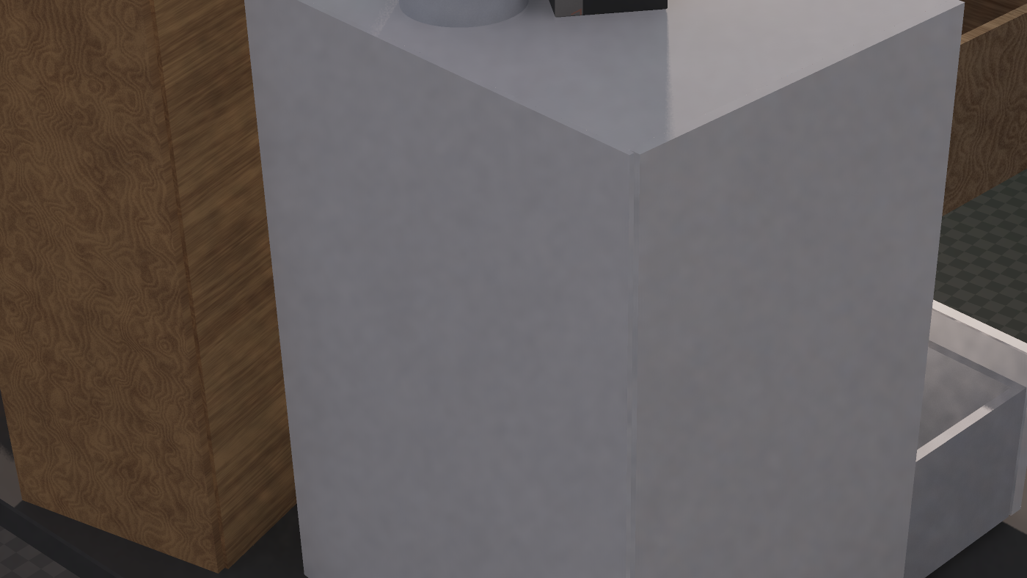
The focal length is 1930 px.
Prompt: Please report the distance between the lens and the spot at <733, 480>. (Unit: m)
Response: 1.14 meters

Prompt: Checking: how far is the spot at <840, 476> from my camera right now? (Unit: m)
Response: 1.22 meters

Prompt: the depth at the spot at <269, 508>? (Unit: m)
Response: 1.46 meters

